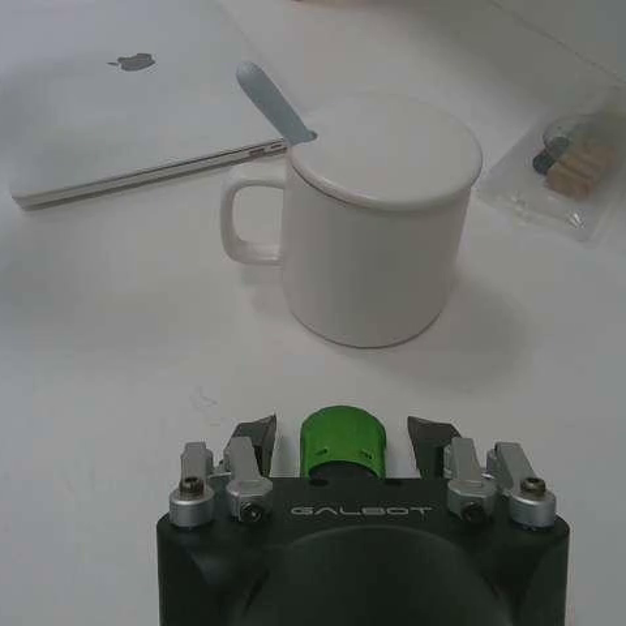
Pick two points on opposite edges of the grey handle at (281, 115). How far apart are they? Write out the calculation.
Actual size ≈ 3.9 cm
Opposite edges: (241, 66), (304, 142)
Size in the image = sqrt((304 - 241)^2 + (142 - 66)^2) = 99 px
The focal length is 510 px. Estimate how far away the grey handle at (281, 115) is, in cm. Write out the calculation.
Depth = focal length * actual size / size in the image = 510 * 3.9 / 99 = 20.1 cm
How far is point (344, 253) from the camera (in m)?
0.22
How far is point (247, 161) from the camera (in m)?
0.37
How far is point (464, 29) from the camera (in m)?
0.53
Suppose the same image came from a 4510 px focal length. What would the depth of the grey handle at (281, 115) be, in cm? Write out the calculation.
Depth = focal length * actual size / size in the image = 4510 * 3.9 / 99 = 177.7 cm
